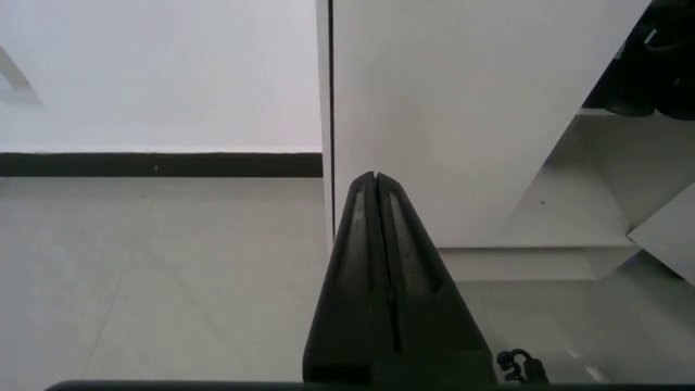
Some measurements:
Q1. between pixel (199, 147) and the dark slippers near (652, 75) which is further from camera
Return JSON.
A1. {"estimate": "pixel (199, 147)"}

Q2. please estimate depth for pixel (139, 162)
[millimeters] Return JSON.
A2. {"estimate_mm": 773}

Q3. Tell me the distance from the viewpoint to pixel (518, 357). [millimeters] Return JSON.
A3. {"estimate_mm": 624}

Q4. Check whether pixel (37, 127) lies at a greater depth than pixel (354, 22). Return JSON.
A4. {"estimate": true}

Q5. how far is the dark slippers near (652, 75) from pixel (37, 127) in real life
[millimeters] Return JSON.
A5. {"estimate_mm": 1062}

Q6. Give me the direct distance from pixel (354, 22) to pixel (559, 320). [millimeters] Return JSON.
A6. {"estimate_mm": 668}

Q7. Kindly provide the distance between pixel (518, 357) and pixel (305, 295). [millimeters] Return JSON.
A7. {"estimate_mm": 403}

